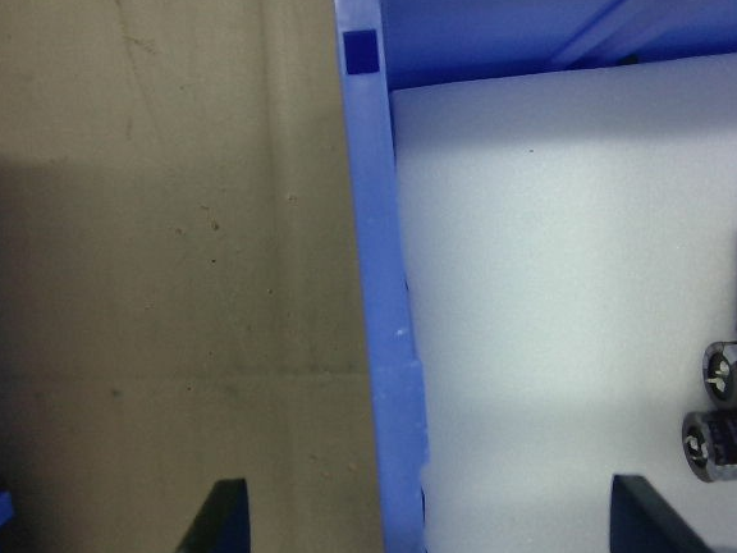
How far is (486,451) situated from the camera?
289 millimetres

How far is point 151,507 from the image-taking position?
1.023 ft

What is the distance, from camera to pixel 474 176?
0.275 meters

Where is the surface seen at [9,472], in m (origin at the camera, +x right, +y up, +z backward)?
(-0.187, -0.102, -0.312)

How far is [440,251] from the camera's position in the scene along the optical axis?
0.279m

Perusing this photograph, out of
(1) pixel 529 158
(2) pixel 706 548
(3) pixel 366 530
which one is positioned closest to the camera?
(2) pixel 706 548

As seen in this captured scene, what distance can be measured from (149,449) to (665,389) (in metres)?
0.261

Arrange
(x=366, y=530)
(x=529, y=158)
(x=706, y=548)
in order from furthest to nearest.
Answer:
(x=366, y=530) > (x=529, y=158) > (x=706, y=548)

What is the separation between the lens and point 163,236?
292 millimetres

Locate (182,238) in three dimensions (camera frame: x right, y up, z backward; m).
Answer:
(-0.091, 0.018, -0.292)

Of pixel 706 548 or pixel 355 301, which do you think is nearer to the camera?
pixel 706 548

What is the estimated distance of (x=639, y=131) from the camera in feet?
0.882

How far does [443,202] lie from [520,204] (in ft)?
0.118

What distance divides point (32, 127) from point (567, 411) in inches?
11.51

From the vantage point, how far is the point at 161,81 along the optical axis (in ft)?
0.928

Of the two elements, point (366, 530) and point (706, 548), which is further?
point (366, 530)

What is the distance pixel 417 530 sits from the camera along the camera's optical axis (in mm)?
159

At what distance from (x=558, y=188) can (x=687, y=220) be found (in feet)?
0.205

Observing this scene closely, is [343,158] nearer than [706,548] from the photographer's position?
No

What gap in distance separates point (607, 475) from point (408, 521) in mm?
171

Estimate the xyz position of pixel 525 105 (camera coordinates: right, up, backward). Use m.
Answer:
(0.072, 0.078, -0.270)

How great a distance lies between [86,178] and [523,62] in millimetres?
211

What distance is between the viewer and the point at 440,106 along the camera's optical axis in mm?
272
